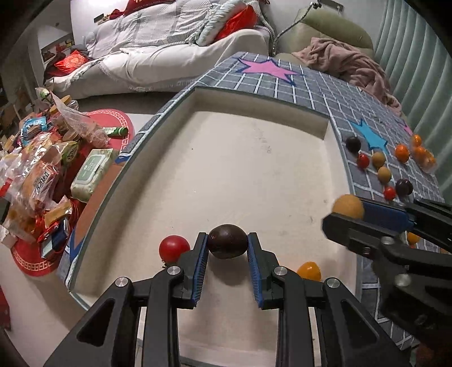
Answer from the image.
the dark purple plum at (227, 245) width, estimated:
2.7 cm
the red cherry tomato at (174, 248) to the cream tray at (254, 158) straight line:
12.9 cm
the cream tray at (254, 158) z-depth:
19.1 cm
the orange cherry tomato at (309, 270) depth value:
11.3 cm
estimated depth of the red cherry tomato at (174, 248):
11.1 cm
